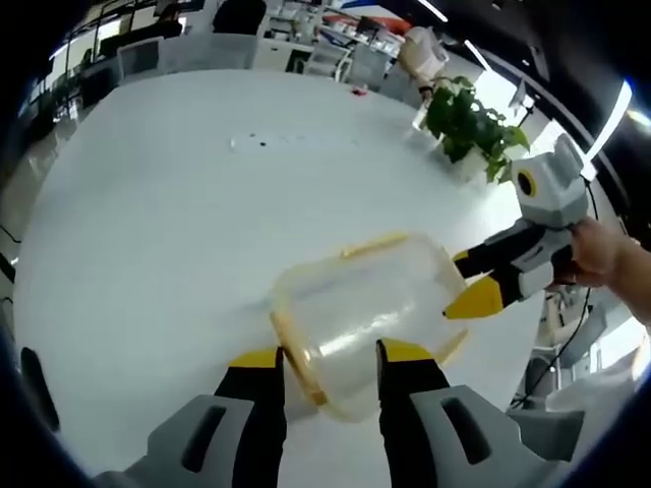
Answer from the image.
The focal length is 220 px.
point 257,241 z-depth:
21.8 cm
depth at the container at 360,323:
19.2 cm
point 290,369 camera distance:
15.8 cm
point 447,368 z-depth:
20.6 cm
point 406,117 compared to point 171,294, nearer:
Point 171,294
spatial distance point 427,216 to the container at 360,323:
25.9 cm
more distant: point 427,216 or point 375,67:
Point 375,67
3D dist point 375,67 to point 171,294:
212.2 cm
